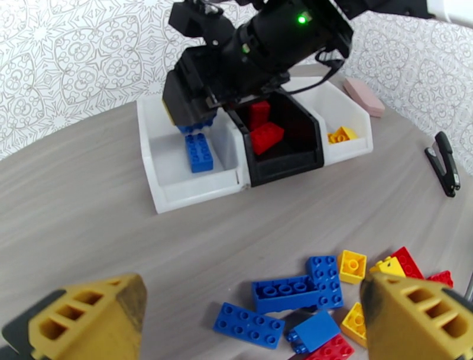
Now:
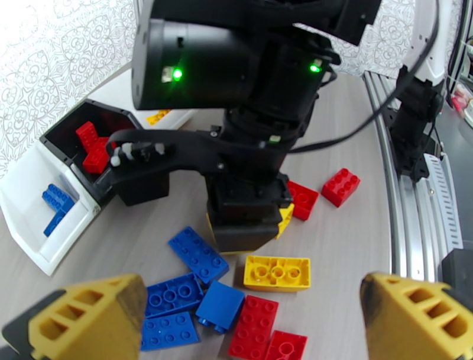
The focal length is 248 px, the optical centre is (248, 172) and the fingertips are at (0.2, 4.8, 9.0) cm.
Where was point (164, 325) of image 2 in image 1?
[257, 322]
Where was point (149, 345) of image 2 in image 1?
[230, 331]
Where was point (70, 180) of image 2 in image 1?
[236, 147]
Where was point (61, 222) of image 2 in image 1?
[205, 177]
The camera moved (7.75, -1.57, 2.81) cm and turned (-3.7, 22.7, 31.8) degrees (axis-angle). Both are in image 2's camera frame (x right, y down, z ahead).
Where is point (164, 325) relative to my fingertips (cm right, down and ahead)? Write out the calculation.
In image 1: (257, 322)
Lens distortion: too large to triangulate
Estimated depth ≈ 18.1 cm
Right of the camera ≈ -7.7 cm
Down from the camera ≈ 14.0 cm
Offset = (right, down, depth) − fingertips = (-7.7, 14.0, 18.1) − (0.2, 4.8, 9.0) = (-7.9, 9.2, 9.1) cm
Between the fingers? no
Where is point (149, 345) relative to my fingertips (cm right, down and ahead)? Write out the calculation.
In image 1: (230, 331)
Lens distortion: too large to triangulate
Estimated depth ≈ 16.8 cm
Right of the camera ≈ -9.1 cm
Down from the camera ≈ 16.0 cm
Offset = (right, down, depth) − fingertips = (-9.1, 16.0, 16.8) − (0.2, 4.8, 9.0) = (-9.3, 11.2, 7.8) cm
Between the fingers? no
